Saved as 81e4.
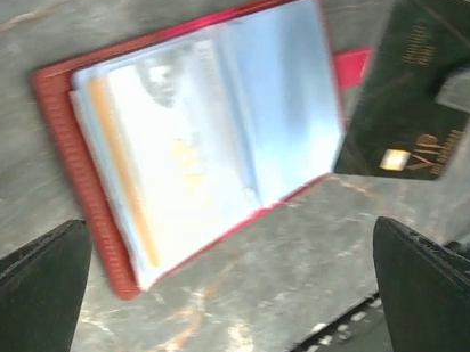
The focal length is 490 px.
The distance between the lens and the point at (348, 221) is thirty-one centimetres.
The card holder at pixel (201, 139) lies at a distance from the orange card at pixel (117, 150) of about four centimetres.
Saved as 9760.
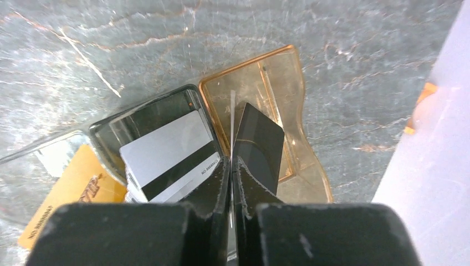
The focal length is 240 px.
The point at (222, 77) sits twenty-four centimetres from the camera.
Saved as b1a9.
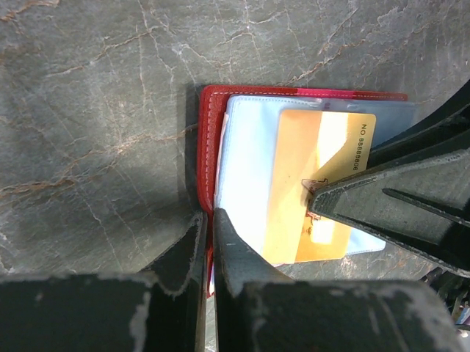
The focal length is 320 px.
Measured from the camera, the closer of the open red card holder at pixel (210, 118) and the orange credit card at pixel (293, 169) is the open red card holder.
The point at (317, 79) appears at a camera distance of seventeen centimetres.
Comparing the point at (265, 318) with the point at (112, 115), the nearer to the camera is the point at (265, 318).
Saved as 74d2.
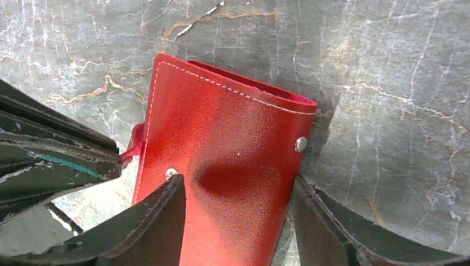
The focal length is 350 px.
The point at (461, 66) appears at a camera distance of eleven centimetres.
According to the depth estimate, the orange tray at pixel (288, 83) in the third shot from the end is twenty-six centimetres from the camera.
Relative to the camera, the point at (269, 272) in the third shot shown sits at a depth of eight centimetres.
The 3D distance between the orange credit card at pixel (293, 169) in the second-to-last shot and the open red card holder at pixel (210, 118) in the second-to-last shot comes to five centimetres.
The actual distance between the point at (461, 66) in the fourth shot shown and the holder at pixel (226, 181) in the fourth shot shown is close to nine centimetres.
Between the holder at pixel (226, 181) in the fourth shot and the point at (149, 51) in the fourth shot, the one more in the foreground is the holder at pixel (226, 181) in the fourth shot.
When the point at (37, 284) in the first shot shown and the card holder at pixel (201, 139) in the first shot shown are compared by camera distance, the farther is the card holder at pixel (201, 139) in the first shot shown.
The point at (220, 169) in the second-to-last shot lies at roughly fourteen centimetres from the camera.
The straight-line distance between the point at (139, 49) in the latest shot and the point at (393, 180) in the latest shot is fourteen centimetres.
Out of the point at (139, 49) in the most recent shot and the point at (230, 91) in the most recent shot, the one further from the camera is the point at (139, 49) in the most recent shot.
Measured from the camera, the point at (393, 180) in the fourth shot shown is thirteen centimetres away.
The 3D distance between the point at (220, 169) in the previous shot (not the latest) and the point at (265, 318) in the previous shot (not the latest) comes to eleven centimetres.
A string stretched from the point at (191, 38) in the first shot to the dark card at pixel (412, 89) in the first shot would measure nine centimetres.
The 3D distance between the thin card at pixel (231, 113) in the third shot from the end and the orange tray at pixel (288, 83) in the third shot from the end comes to seven centimetres.
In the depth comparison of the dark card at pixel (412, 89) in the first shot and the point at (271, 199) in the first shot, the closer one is the dark card at pixel (412, 89) in the first shot.
